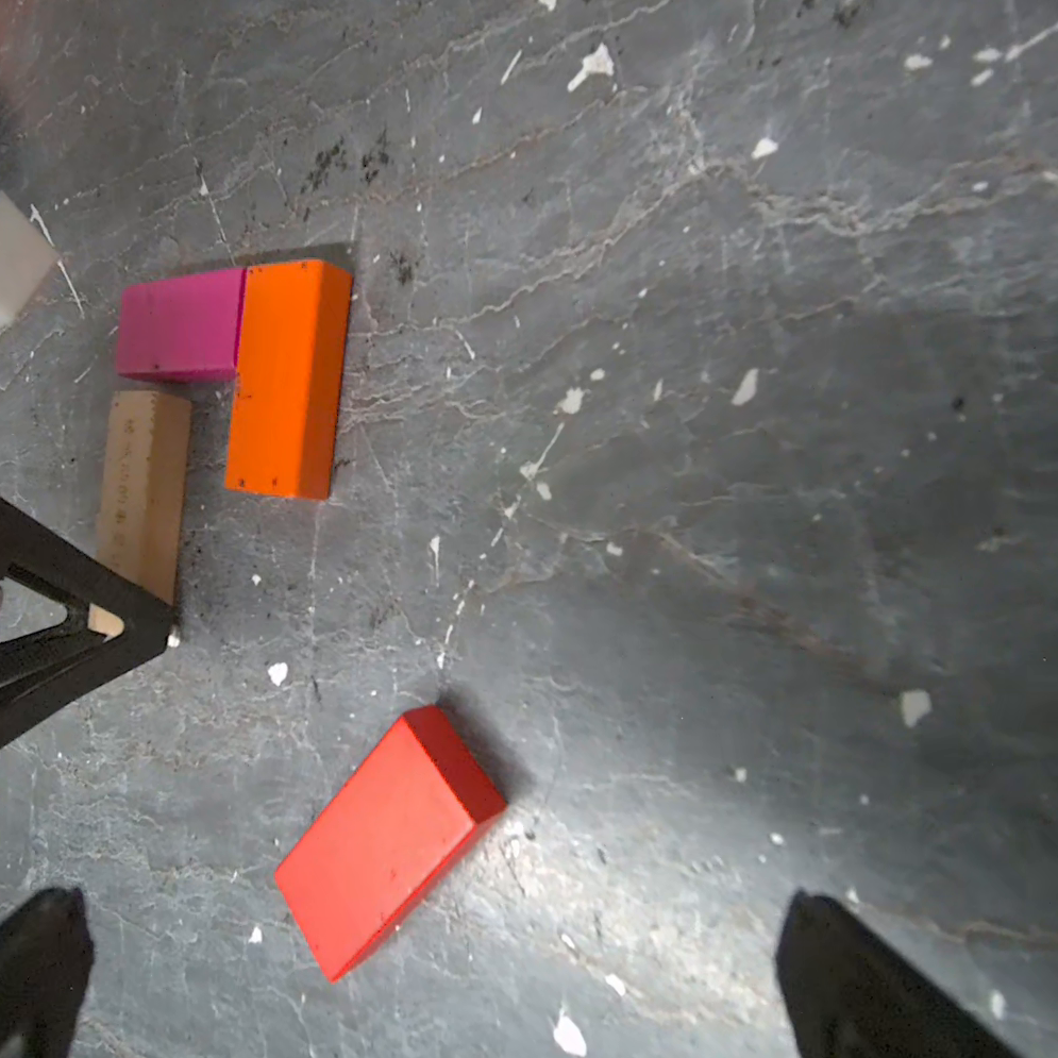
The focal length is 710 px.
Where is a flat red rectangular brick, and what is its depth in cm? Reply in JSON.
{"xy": [390, 838], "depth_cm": 16.7}
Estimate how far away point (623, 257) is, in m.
0.16
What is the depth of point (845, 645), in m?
0.13
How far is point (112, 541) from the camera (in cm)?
23.4
